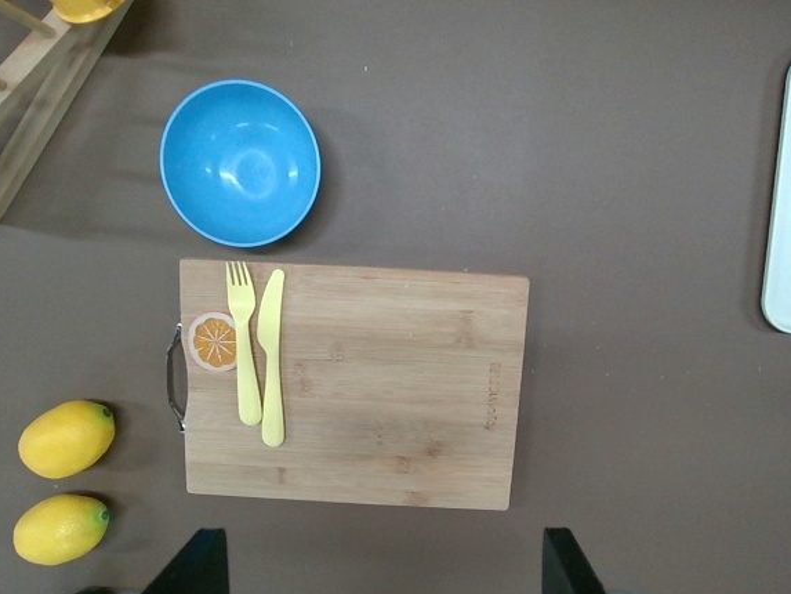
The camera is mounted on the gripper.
How far does the hand need to go straight ahead to be even with the orange @ [211, 344]?
A) 0.678 m B) 0.347 m
B)
alignment move for the orange @ [211, 344]?
A) 0.188 m left, 0.025 m up B) 0.188 m right, 0.025 m down C) 0.188 m right, 0.025 m up D) 0.188 m left, 0.025 m down
A)
